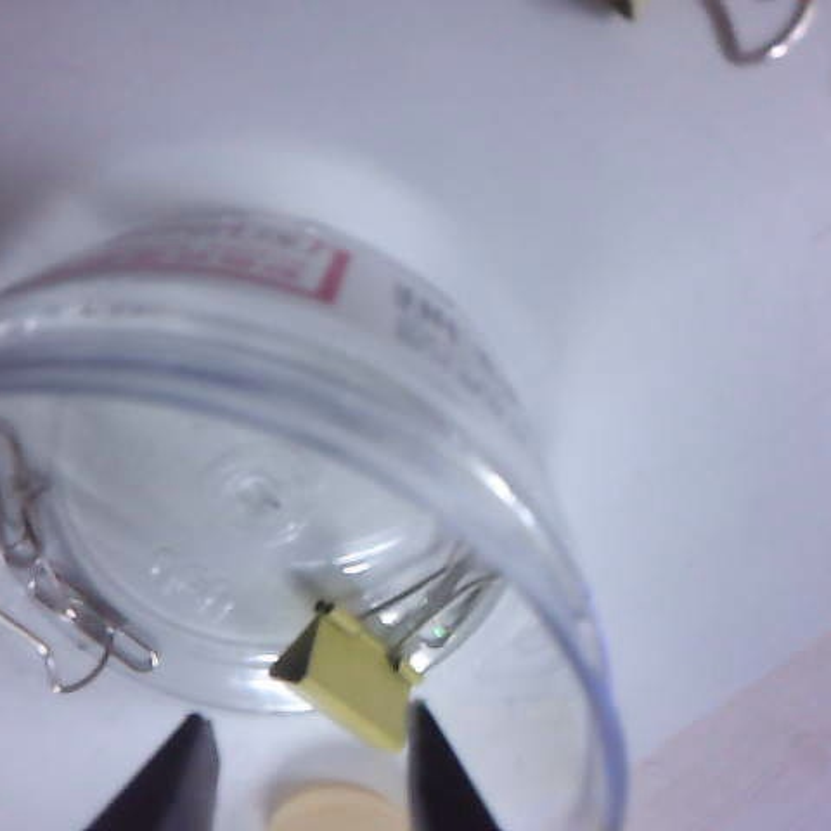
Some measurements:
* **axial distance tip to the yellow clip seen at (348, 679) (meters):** 0.03
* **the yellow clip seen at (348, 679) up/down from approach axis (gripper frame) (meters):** down 0.03
